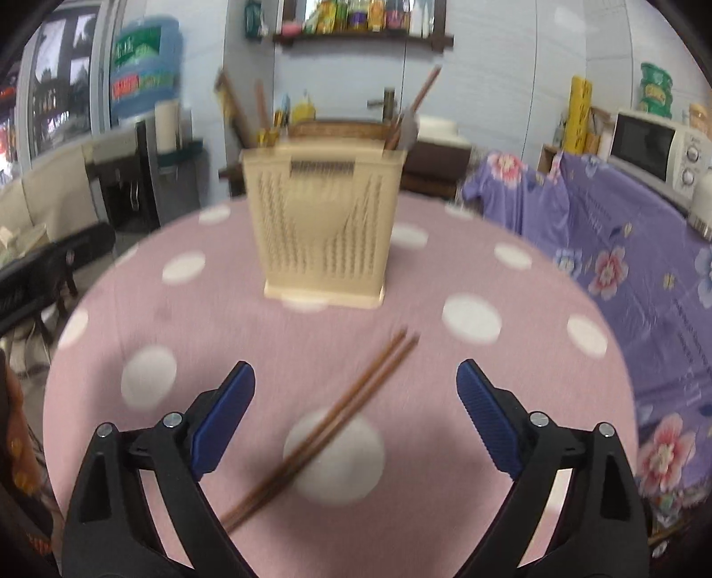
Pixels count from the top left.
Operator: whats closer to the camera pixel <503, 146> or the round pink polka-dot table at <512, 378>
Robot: The round pink polka-dot table at <512, 378> is nearer the lens.
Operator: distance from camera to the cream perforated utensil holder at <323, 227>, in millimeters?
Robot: Estimated at 236 millimetres.
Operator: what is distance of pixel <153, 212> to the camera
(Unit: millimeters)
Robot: Maybe 728 millimetres.
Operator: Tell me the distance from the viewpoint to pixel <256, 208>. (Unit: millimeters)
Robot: Roughly 230 millimetres from the viewpoint.
